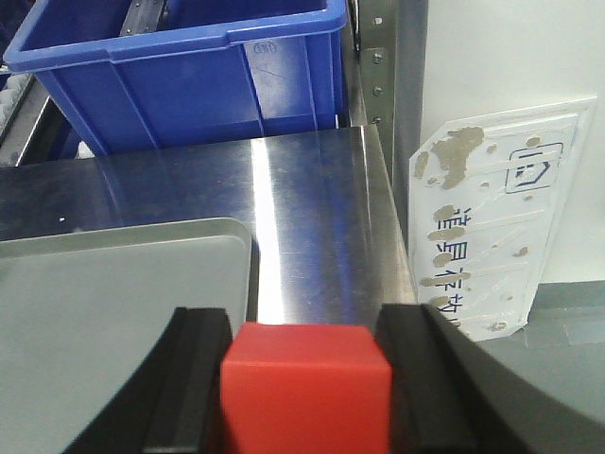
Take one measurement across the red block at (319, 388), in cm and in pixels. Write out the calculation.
Real size ≈ 3.2 cm
Edges: (221, 388), (389, 388)
Apparent size = 389 - 221 = 168 px
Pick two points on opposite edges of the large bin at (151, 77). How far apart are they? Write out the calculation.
Real size ≈ 32.1 cm
Edges: (38, 77), (341, 77)
Apparent size = 341 - 38 = 303 px
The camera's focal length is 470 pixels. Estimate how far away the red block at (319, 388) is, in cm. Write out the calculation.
Depth = focal length · real size / apparent size = 470 · 3.2 / 168 = 9.0 cm
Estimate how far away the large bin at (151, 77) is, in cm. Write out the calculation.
Depth = focal length · real size / apparent size = 470 · 32.1 / 303 = 49.8 cm
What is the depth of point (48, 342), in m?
0.391
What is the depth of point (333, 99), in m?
0.542
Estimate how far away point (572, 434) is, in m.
0.065
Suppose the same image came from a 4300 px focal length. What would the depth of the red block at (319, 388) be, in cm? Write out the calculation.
Depth = focal length · real size / apparent size = 4300 · 3.2 / 168 = 81.9 cm
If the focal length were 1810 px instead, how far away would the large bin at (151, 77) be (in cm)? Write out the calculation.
Depth = focal length · real size / apparent size = 1810 · 32.1 / 303 = 191.8 cm
